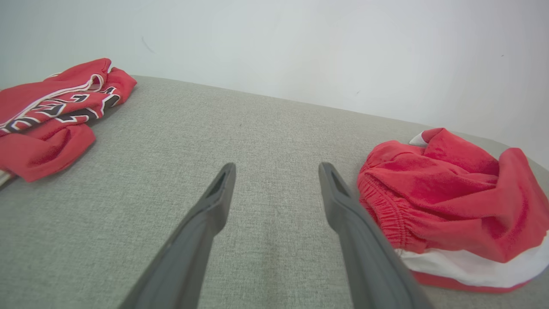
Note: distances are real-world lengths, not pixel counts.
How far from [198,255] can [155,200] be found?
0.389ft

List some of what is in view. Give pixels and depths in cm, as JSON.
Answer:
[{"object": "garment", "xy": [450, 201], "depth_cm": 14.6}]

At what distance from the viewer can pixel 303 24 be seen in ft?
1.552

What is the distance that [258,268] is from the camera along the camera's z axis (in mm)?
140

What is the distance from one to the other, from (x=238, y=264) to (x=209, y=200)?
0.271 feet

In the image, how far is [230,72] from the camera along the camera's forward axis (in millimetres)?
525

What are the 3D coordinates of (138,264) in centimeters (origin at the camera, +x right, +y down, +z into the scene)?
(-8.7, 6.4, 12.7)

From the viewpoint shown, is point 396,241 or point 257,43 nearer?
point 396,241

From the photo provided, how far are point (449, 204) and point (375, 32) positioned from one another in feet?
1.644

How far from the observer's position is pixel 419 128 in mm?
417

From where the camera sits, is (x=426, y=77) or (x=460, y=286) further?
(x=426, y=77)

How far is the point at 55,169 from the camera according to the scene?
155 mm

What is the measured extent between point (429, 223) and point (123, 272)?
0.198m

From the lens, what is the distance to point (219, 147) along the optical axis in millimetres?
223

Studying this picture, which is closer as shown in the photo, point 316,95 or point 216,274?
point 216,274

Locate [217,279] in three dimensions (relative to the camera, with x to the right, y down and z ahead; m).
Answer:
(-0.037, 0.075, 0.131)

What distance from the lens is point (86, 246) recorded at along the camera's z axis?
0.128 meters

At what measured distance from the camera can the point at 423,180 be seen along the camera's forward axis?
0.501ft
